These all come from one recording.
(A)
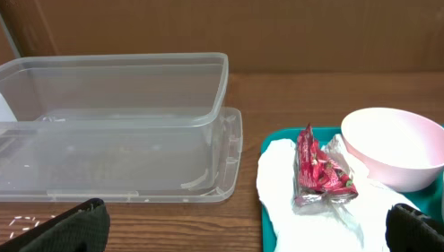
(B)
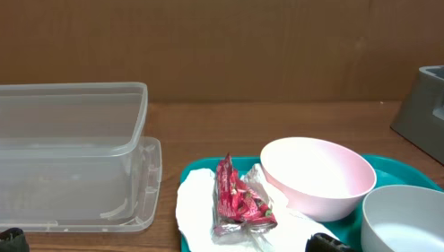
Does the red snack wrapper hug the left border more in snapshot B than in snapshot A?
Yes.

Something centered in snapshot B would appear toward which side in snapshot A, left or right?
Right.

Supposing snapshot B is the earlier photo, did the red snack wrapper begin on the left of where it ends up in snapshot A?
Yes.

